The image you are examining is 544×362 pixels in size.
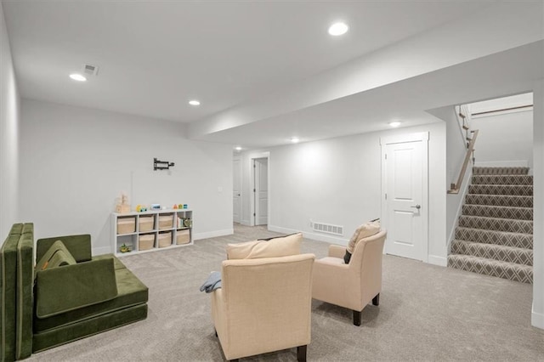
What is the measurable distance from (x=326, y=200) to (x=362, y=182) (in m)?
0.99

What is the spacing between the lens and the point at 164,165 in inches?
235

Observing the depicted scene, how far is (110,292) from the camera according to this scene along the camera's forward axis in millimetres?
2432

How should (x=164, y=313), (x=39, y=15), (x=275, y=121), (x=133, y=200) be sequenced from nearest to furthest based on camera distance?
(x=39, y=15), (x=164, y=313), (x=275, y=121), (x=133, y=200)

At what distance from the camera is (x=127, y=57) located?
296 cm

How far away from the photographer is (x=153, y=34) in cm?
250

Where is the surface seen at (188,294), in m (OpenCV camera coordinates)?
(-1.00, 1.35, 3.29)

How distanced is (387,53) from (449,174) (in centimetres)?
300

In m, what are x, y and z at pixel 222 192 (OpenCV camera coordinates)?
(-1.25, 0.29, 6.94)

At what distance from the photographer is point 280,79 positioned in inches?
139

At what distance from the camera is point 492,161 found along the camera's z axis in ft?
22.7

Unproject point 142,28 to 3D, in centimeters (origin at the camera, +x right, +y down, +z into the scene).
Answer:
(-113, -133, 240)

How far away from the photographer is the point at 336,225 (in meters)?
6.04

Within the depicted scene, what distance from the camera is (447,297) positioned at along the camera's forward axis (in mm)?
3211

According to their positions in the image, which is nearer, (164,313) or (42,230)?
(164,313)

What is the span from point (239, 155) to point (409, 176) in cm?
544

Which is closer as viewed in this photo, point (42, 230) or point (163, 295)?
point (163, 295)

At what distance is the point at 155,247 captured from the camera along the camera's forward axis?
5.40m

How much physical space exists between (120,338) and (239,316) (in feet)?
4.15

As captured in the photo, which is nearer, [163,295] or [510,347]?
[510,347]

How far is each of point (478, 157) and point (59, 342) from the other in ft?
29.1

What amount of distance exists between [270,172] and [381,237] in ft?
16.7

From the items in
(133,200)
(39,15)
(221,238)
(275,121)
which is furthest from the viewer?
(221,238)
